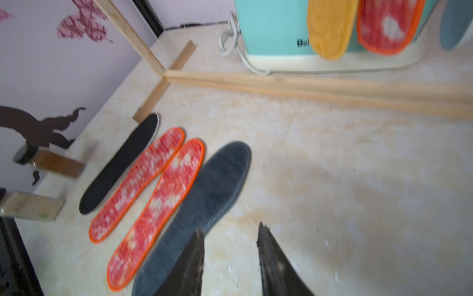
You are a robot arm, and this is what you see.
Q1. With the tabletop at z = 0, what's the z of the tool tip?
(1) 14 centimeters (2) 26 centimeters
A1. (1) 14 centimeters

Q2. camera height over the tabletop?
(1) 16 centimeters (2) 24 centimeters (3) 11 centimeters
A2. (2) 24 centimeters

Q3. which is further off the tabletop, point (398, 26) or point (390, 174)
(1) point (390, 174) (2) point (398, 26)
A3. (2) point (398, 26)

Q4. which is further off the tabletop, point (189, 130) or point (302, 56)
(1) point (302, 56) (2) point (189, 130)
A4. (1) point (302, 56)

